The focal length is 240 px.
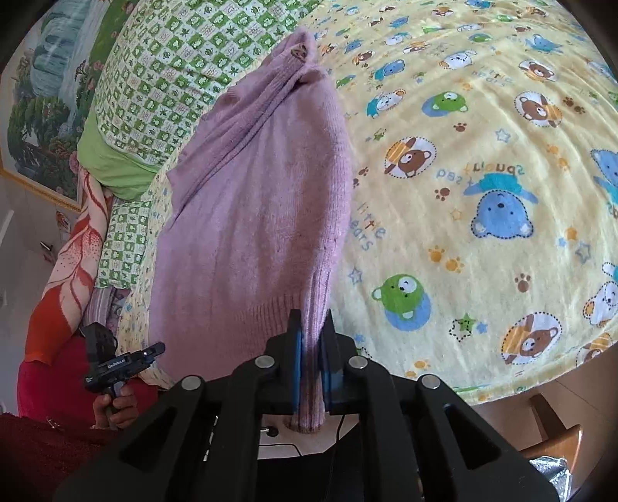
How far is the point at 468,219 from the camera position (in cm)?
8.4

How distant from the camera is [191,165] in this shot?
471 mm

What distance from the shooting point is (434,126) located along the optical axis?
0.353ft

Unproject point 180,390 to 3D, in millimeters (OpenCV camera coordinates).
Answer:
(-42, 45, 62)

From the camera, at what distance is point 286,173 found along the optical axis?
0.675 ft

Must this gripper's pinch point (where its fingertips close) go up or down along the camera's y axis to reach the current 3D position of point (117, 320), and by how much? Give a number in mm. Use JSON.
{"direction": "down", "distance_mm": 216}

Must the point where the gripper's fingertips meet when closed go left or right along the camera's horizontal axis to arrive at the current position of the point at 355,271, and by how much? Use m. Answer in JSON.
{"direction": "right", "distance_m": 0.024}

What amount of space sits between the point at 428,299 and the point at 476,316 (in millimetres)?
23

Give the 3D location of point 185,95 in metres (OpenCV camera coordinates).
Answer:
(-0.350, -0.464, 0.510)

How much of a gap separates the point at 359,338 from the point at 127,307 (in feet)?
2.865

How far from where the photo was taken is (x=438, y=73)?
0.115 meters

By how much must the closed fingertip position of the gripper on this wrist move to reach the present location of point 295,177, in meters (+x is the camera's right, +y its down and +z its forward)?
(-0.010, -0.101, 0.062)

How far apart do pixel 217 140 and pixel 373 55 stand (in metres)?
0.330

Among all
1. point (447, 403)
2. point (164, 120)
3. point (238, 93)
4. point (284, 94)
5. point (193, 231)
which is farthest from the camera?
point (164, 120)

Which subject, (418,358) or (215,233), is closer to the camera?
(418,358)

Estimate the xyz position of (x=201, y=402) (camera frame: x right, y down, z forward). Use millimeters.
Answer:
(-34, 47, 60)

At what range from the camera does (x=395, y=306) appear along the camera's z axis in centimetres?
10.1

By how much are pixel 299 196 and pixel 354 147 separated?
55 mm

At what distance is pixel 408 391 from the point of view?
6.7cm

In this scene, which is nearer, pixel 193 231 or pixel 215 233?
pixel 215 233

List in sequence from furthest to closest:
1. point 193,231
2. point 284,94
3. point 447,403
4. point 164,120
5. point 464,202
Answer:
1. point 164,120
2. point 193,231
3. point 284,94
4. point 464,202
5. point 447,403

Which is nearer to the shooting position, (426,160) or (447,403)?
(447,403)

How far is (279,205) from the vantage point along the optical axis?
19.8 cm

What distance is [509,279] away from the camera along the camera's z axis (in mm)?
68

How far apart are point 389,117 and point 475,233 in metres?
0.101

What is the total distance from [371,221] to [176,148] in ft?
2.592

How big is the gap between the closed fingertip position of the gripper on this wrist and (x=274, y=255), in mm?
66
